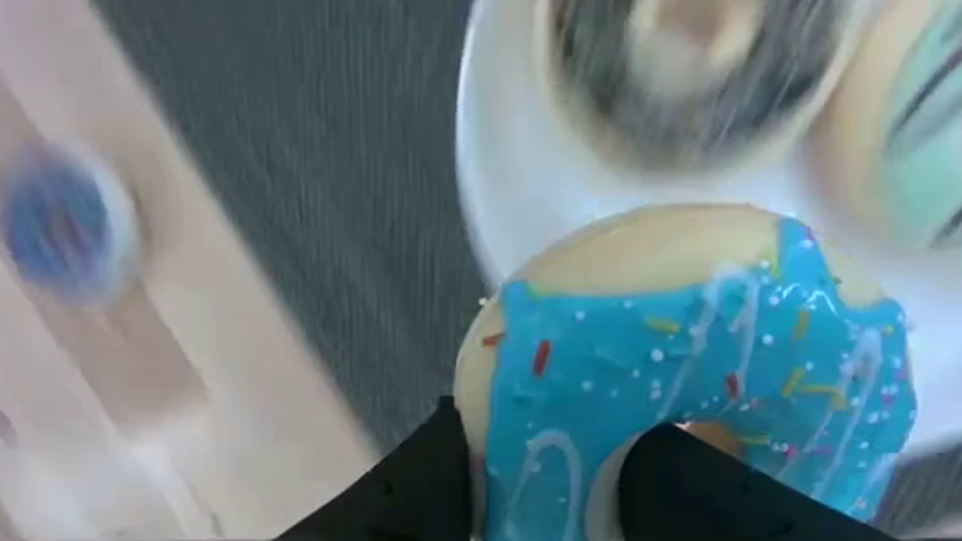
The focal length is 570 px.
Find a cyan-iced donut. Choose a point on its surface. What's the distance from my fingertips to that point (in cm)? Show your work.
Where the fingertips would meet: at (541, 420), depth ≈ 10.9 cm
Cyan-iced donut: at (697, 407), depth ≈ 8.0 cm
Ahead = object depth − fingertip depth = 8.0 − 10.9 = -2.9 cm
Right of the fingertips ≈ 1.9 cm
Down from the fingertips ≈ -0.7 cm
Distance = √(ahead² + right² + down²) = √((-2.9)² + 1.9² + (-0.7)²) = 3.5 cm
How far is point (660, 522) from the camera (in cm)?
7.9
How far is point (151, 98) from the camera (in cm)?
19.6
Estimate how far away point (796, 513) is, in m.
0.063
